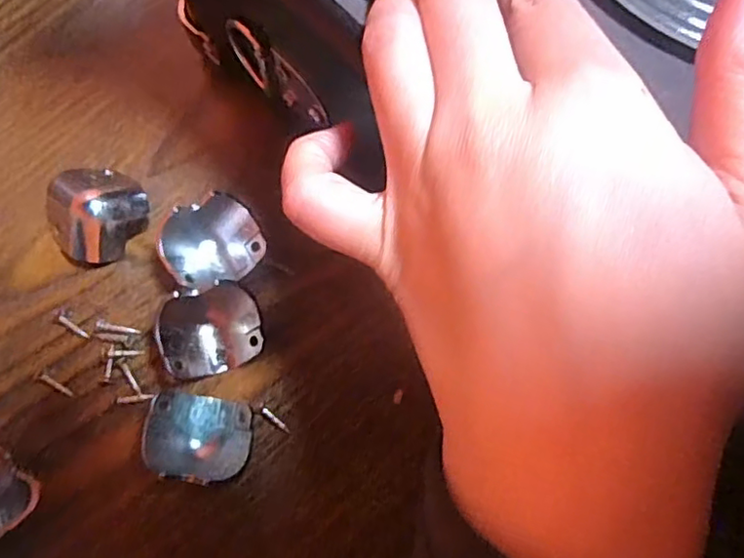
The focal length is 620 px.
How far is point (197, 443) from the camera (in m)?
0.20
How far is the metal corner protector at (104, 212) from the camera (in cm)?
23.3
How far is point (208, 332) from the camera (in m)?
0.22
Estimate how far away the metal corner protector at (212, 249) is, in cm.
22.8
